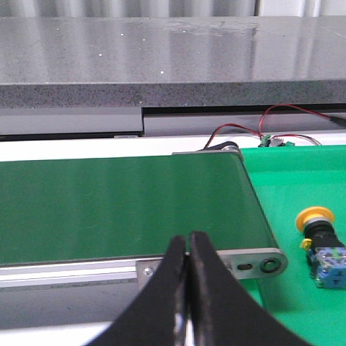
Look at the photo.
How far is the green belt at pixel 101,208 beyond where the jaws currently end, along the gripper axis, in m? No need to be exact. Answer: 0.18
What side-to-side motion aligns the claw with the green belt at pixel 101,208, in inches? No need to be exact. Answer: left by 3
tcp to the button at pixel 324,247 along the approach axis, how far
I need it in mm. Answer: 170
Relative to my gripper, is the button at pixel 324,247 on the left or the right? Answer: right
